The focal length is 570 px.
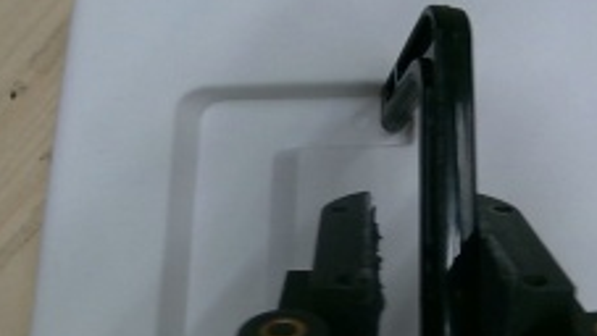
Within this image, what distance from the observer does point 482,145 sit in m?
0.133

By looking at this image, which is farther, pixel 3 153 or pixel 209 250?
pixel 3 153

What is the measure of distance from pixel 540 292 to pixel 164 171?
103mm

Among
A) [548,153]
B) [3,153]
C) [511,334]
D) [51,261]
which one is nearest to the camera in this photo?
[511,334]

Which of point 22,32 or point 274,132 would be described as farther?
point 22,32

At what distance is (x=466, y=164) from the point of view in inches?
3.25

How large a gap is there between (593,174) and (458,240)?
0.064 meters

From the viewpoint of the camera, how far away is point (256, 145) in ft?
0.484

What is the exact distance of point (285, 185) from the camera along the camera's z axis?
14.3 centimetres

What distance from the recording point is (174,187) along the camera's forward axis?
14.7cm

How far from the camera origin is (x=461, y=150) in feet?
0.271

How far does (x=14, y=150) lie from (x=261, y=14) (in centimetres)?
9.4

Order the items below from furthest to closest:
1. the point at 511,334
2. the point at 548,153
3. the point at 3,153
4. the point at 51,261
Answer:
1. the point at 3,153
2. the point at 51,261
3. the point at 548,153
4. the point at 511,334

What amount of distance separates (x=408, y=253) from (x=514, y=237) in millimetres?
37

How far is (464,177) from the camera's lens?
0.269 feet

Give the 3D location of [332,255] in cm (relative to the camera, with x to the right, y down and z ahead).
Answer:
(0.5, 1.3, 8.6)

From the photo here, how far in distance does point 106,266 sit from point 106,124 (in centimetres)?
3.7

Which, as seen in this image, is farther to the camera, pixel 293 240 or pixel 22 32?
pixel 22 32

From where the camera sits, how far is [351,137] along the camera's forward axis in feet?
0.464

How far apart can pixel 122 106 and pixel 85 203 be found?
27 millimetres

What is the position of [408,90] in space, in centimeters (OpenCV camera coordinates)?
(2.0, -1.4, 10.3)

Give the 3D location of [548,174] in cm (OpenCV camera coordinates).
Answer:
(5.9, 0.1, 12.8)

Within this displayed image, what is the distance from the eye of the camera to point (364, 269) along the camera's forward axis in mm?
82
